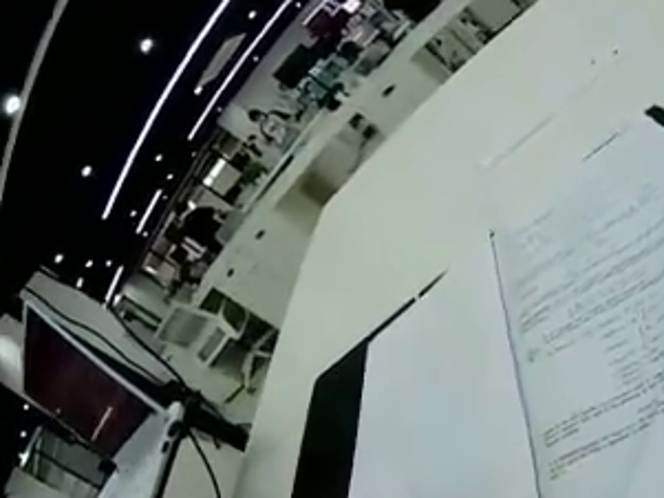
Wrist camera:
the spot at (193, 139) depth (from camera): 20ft.
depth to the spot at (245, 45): 21ft.
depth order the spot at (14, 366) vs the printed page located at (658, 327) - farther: The spot at (14, 366).
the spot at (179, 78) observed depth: 17ft.
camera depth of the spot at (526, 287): 1ft.
